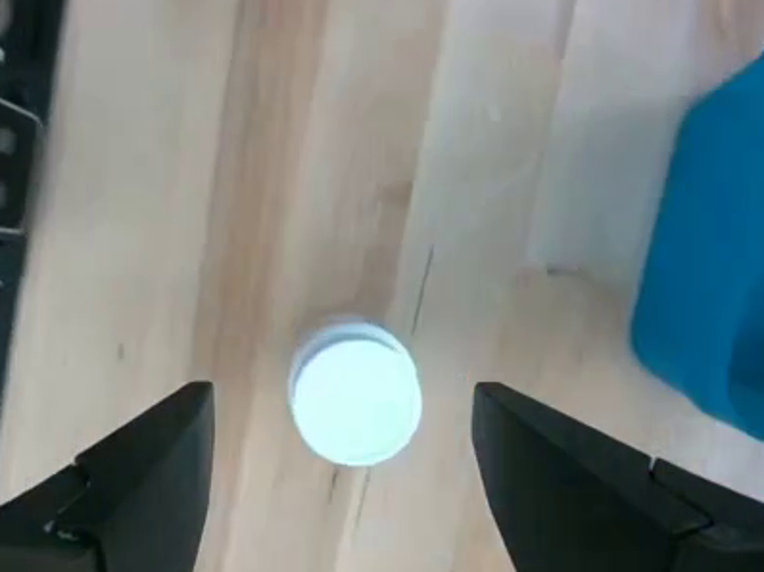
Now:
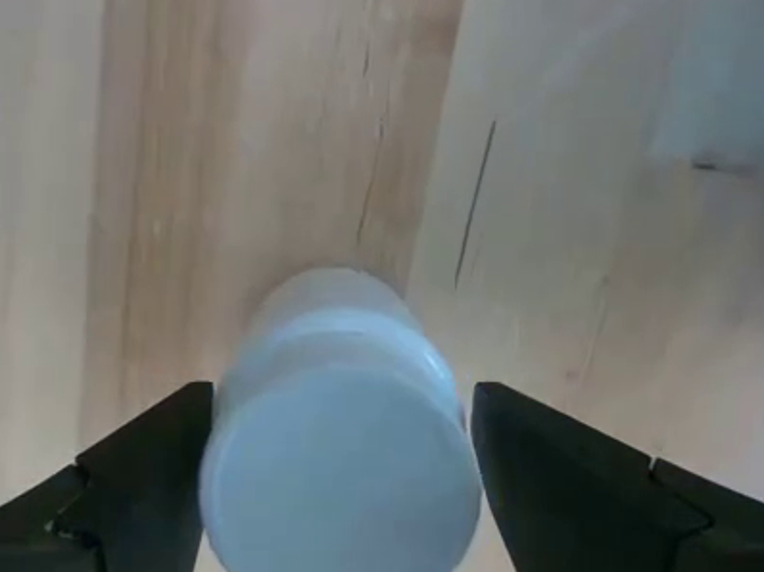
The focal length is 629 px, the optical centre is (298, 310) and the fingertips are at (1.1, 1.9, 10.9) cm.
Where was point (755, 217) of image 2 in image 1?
[584, 301]
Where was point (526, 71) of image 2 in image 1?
[451, 217]
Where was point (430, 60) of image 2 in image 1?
[396, 210]
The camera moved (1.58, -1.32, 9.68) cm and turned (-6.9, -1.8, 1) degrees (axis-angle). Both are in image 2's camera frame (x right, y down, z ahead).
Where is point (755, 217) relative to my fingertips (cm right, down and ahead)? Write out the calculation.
Same point in image 1: (584, 301)
Lens distortion: small
With the camera's turn undone = (584, 301) rotated by (6.9, 1.8, -1) degrees = (610, 219)
Shift in x = 610 - 755 = -145 px
Pixels from centre = 610 - 298 = 312 px
Depth = (focal length × move right - pixels from centre × move ahead) / shift = (629 × 1.58 - 312 × 9.68) / (-145) = (993.82 - 3020.16) / (-145) = -2026.34 / (-145) = 14.0 cm
Right of the camera = (x - centre x) × depth / focal length = (755 - 298) × 14.0 / 629 = 10.2 cm
Down from the camera = (y - centre y) × depth / focal length = (217 - 310) × 14.0 / 629 = -2.1 cm
From the fingertips = (right, down, depth) - fingertips = (10.2, -2.1, 14.0) - (1.1, 1.9, 10.9) = (9.1, -4.0, 3.1) cm
Between the fingers? no
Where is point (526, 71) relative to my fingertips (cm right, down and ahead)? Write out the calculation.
Same point in image 1: (451, 217)
Lens distortion: small
With the camera's turn undone = (451, 217) rotated by (6.9, 1.8, -1) degrees = (474, 134)
Shift in y = 134 - 71 = 63 px
Pixels from centre = 134 - 310 = -176 px
Depth = (focal length × move down - pixels from centre × move ahead) / shift = (629 × (-1.32) - (-176) × 9.68) / 63 = (-830.28 - (-1703.68)) / 63 = 873.4 / 63 = 13.9 cm
Right of the camera = (x - centre x) × depth / focal length = (526 - 298) × 13.9 / 629 = 5.0 cm
Down from the camera = (y - centre y) × depth / focal length = (71 - 310) × 13.9 / 629 = -5.3 cm
From the fingertips = (right, down, depth) - fingertips = (5.0, -5.3, 13.9) - (1.1, 1.9, 10.9) = (3.9, -7.2, 3.0) cm
Between the fingers? no
